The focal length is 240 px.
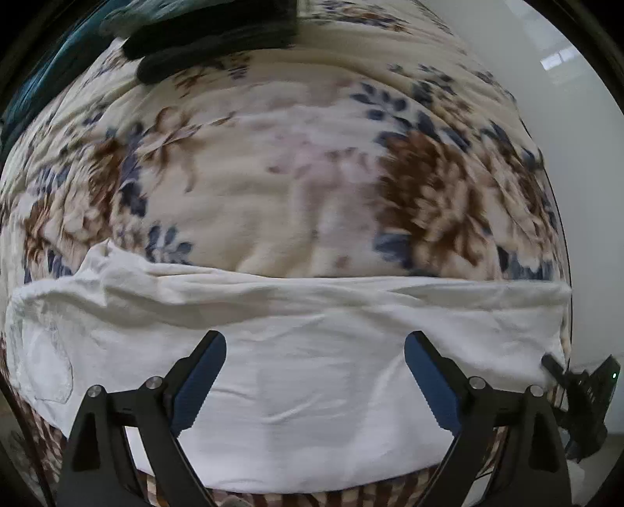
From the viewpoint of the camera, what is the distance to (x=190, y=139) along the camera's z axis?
0.695 feet

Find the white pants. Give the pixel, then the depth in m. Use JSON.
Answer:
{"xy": [312, 351], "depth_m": 0.173}

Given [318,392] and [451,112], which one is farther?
[451,112]

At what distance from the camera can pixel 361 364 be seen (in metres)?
0.17

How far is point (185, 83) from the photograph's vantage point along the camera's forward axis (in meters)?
0.23

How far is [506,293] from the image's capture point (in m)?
0.17

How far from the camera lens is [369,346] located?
173mm

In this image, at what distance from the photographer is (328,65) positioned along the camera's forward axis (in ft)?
0.79

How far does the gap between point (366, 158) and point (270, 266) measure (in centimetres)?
13.3

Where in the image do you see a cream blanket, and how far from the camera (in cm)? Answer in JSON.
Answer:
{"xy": [296, 187], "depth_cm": 20.0}

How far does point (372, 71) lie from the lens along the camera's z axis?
242mm

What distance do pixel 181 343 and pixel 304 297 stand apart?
11.4cm

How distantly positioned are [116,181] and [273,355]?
0.27m

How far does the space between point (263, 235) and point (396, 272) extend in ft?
0.37

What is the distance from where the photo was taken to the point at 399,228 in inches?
7.67

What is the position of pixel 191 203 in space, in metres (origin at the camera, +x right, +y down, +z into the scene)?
(-0.108, -0.058, 0.200)

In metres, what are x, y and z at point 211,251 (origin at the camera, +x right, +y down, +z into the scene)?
(-0.082, -0.012, 0.192)
